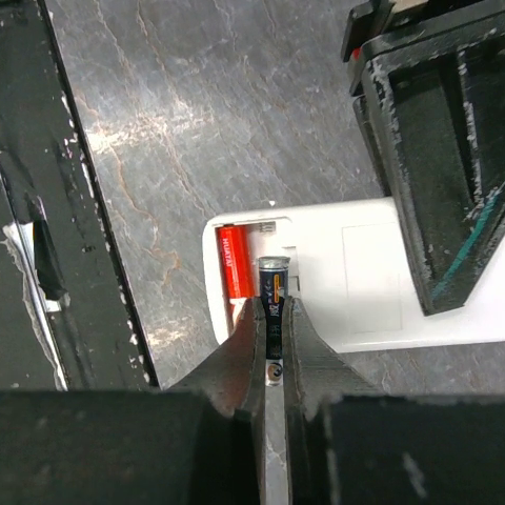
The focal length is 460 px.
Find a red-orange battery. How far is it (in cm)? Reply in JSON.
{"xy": [231, 234], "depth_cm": 15.9}
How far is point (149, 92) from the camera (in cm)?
34.4
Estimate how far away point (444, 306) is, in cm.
15.1
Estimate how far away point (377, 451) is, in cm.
3.1
